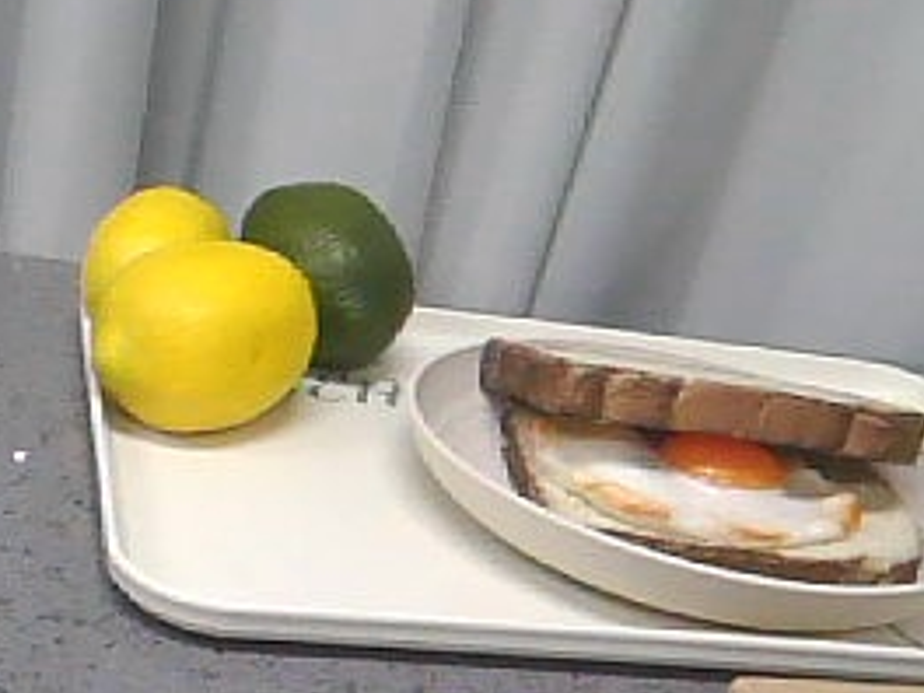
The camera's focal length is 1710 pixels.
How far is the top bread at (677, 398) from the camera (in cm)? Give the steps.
True span: about 14.8 cm
Edges: (482, 370), (921, 435)
Span in the image = sqrt((921 - 482)^2 + (435 - 370)^2) = 444 px
Depth = focal length * true span / span in the image = 1710 * 14.8 / 444 = 57.0 cm
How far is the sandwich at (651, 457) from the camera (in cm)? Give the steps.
True span: about 13.7 cm
Edges: (503, 432), (900, 499)
Span in the image = sqrt((900 - 503)^2 + (499 - 432)^2) = 403 px
Depth = focal length * true span / span in the image = 1710 * 13.7 / 403 = 58.1 cm
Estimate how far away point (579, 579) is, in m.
0.521
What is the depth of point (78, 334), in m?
0.656
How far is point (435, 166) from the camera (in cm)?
76.2
